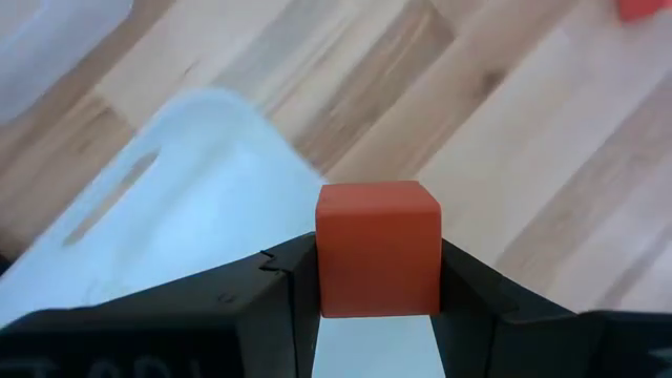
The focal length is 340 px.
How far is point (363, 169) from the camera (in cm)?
22.8
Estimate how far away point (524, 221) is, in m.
0.253
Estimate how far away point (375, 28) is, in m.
0.221
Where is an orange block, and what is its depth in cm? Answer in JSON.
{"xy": [376, 218], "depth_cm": 8.2}
